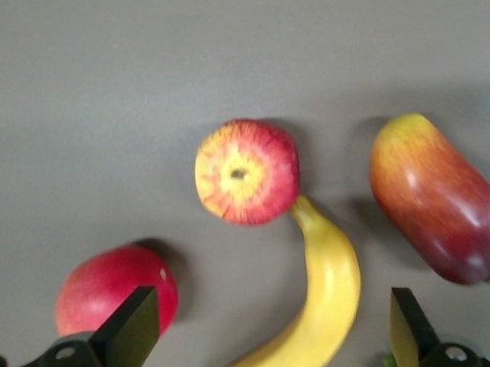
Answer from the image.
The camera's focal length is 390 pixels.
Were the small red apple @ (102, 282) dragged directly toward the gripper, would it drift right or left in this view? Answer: right
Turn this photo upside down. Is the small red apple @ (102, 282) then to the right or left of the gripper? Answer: right
